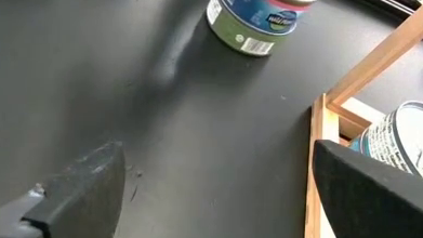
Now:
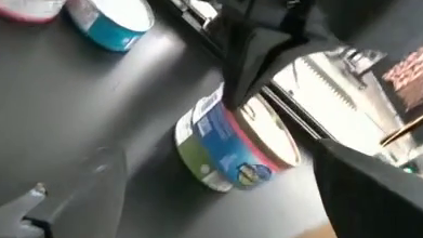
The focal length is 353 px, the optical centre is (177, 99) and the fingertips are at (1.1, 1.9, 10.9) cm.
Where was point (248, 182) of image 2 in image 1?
[280, 26]
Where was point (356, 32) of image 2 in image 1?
out of view
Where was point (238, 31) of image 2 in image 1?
out of view
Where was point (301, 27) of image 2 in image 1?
out of view
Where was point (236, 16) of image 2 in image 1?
out of view
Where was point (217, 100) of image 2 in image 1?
out of view
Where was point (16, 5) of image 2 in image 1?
out of view
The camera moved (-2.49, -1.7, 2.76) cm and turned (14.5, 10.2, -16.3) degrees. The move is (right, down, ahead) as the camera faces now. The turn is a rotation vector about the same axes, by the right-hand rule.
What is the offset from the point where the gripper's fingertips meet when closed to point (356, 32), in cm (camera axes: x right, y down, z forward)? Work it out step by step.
Same point in image 1: out of view, so can't triangulate
Depth ≈ 15.8 cm
Right of the camera = (x - centre x) × depth / focal length = (356 - 177) × 15.8 / 353 = 8.0 cm
Down from the camera = (y - centre y) × depth / focal length = (32 - 99) × 15.8 / 353 = -3.0 cm
Offset = (right, down, depth) - fingertips = (8.0, -3.0, 15.8) - (1.1, 1.9, 10.9) = (6.9, -4.9, 4.9) cm
If I closed now, would that point be between the fingertips? no
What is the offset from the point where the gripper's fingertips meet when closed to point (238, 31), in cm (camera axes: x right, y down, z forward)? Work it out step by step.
Same point in image 1: out of view, so can't triangulate
Depth ≈ 22.3 cm
Right of the camera = (x - centre x) × depth / focal length = (238 - 177) × 22.3 / 353 = 3.9 cm
Down from the camera = (y - centre y) × depth / focal length = (31 - 99) × 22.3 / 353 = -4.3 cm
Offset = (right, down, depth) - fingertips = (3.9, -4.3, 22.3) - (1.1, 1.9, 10.9) = (2.8, -6.2, 11.4) cm
If I closed now, would that point be between the fingertips? no
